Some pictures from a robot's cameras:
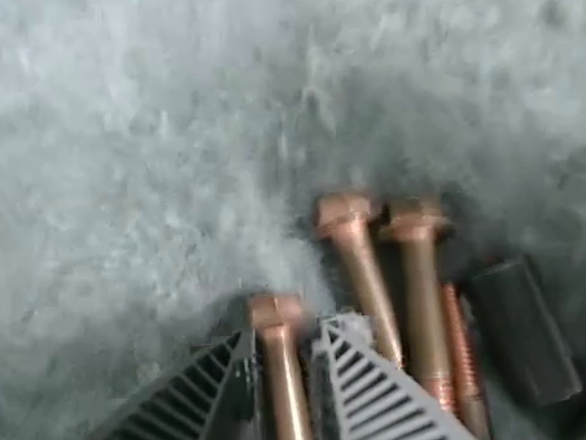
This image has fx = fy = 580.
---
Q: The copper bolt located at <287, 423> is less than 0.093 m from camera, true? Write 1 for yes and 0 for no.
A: 0
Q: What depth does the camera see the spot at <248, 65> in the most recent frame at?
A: The depth of the spot at <248, 65> in the most recent frame is 0.175 m.
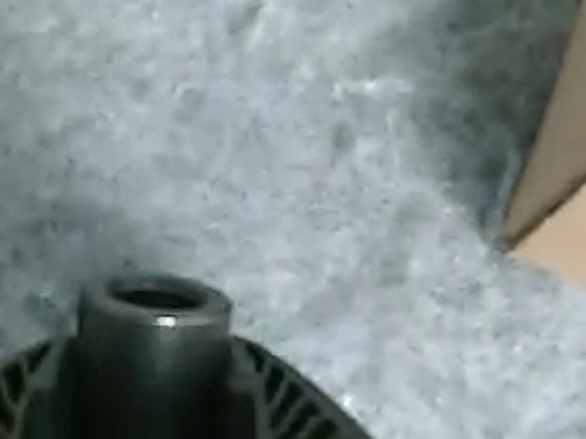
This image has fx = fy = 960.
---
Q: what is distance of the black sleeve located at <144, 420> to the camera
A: The black sleeve located at <144, 420> lies at roughly 0.117 m from the camera.
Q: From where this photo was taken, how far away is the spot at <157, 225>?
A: Relative to the camera, the spot at <157, 225> sits at a depth of 0.160 m.
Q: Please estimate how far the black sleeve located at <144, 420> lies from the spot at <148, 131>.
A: The distance from the black sleeve located at <144, 420> to the spot at <148, 131> is 0.062 m.
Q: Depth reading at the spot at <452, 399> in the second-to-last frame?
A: The distance between the lens and the spot at <452, 399> in the second-to-last frame is 0.138 m.
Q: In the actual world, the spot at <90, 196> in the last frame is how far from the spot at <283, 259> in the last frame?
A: The direct distance between the spot at <90, 196> in the last frame and the spot at <283, 259> in the last frame works out to 0.034 m.
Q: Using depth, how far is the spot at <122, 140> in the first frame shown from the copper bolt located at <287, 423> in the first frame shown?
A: The direct distance between the spot at <122, 140> in the first frame shown and the copper bolt located at <287, 423> in the first frame shown works out to 0.092 m.
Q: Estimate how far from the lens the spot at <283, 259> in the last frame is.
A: The distance from the camera to the spot at <283, 259> in the last frame is 0.159 m.
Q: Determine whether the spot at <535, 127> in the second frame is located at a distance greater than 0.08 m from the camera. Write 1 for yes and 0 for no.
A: 1
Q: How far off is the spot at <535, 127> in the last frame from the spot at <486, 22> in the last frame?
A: Between the spot at <486, 22> in the last frame and the spot at <535, 127> in the last frame, the distance is 0.021 m.
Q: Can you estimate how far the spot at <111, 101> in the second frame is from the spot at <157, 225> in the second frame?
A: The distance from the spot at <157, 225> in the second frame to the spot at <111, 101> in the second frame is 0.024 m.
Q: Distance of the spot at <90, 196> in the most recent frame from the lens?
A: The camera sees the spot at <90, 196> in the most recent frame at a depth of 0.161 m.
